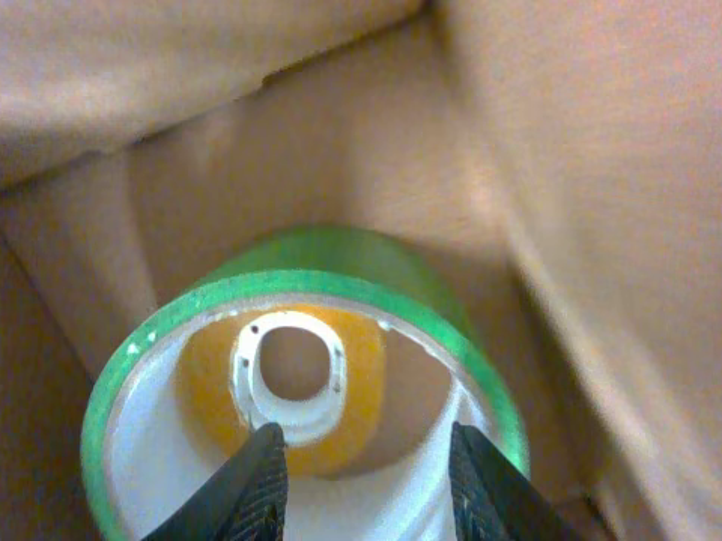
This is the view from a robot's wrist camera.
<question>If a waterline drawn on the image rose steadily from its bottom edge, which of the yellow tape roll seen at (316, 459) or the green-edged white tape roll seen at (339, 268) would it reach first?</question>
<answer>the yellow tape roll</answer>
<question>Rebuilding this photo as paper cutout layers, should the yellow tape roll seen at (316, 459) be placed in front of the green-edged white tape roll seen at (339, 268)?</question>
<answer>no</answer>
